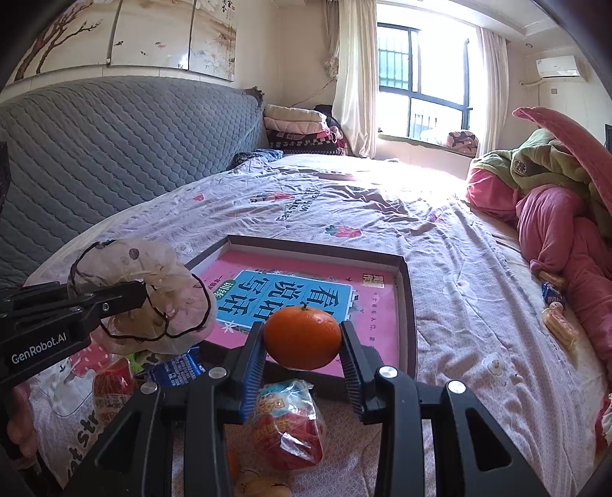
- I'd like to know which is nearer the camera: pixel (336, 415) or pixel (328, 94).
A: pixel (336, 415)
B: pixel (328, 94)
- A
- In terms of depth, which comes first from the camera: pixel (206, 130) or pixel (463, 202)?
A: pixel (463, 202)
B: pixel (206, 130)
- A
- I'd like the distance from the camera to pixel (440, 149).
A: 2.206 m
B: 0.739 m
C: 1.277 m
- A
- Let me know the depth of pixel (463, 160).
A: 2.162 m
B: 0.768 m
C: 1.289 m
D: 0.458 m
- A
